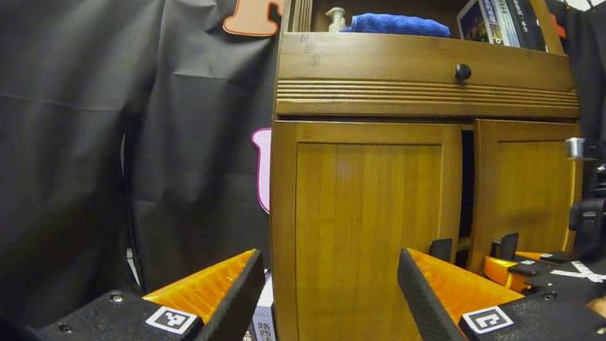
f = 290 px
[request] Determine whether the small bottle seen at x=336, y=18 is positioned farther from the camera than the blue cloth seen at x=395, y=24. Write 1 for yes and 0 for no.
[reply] 1
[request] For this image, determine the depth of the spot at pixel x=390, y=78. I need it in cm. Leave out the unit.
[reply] 35.4
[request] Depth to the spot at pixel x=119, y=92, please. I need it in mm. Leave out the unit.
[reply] 510
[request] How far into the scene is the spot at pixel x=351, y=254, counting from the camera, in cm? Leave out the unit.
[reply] 37.6
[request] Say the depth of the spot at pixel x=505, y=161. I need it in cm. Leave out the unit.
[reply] 33.5
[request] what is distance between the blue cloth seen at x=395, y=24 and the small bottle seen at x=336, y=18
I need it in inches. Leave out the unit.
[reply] 9.3
